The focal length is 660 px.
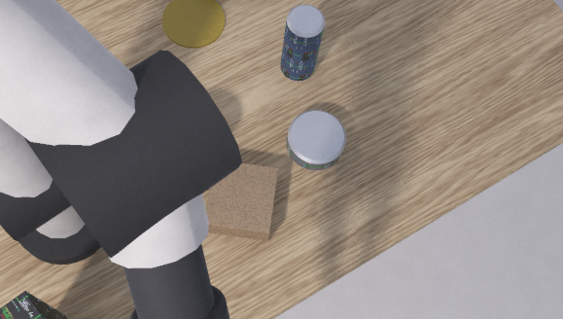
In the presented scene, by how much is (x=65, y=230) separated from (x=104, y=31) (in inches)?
13.37

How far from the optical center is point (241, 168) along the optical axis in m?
0.908

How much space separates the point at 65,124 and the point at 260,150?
582 millimetres

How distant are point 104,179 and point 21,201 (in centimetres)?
35.4

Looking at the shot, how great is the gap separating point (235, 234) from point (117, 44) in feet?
1.167

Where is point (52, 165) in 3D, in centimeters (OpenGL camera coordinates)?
(-13.8, -0.4, -39.7)

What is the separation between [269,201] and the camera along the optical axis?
89.3 centimetres

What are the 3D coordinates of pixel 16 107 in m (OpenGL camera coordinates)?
(-0.155, 0.030, -0.384)

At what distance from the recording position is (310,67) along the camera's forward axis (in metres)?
0.979

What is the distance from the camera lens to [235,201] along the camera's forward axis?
2.920ft

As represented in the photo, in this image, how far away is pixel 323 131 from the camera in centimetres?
94.6

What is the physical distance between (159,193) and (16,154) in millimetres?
275

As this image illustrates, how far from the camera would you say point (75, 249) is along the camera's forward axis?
86.1 cm

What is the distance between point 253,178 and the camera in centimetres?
90.4

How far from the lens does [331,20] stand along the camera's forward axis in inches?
41.55

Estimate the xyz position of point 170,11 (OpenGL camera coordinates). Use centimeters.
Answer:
(-17.5, 23.4, -103.7)

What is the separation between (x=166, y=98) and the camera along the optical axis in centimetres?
41.8
